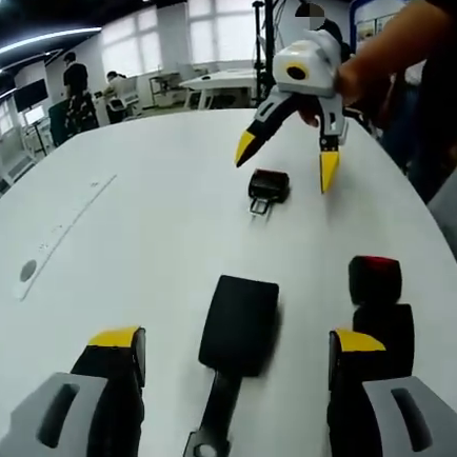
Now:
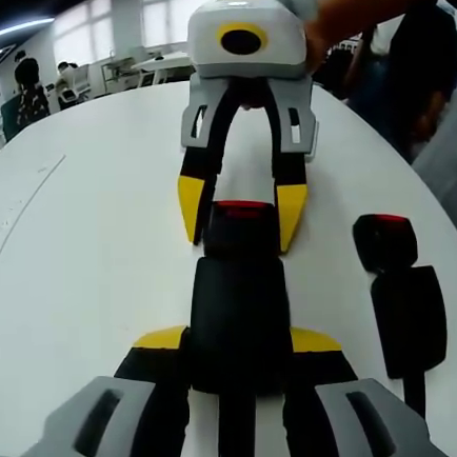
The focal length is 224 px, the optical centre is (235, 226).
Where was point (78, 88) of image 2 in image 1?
[126, 99]
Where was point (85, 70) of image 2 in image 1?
[134, 81]
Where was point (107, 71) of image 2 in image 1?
[155, 84]
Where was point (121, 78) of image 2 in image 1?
[169, 92]
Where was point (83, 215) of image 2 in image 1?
[134, 231]
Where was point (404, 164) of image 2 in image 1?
[420, 202]
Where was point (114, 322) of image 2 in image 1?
[151, 317]
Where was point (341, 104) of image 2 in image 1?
[371, 138]
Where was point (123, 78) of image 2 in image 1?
[171, 92]
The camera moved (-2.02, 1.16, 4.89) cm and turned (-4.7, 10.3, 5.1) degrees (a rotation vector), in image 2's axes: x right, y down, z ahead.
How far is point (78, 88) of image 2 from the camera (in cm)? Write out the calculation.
In image 1: (126, 99)
Lens distortion: too large to triangulate
Depth ≈ 238.9 cm
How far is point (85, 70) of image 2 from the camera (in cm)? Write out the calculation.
In image 1: (134, 81)
Lens distortion: too large to triangulate
Depth ≈ 238.1 cm
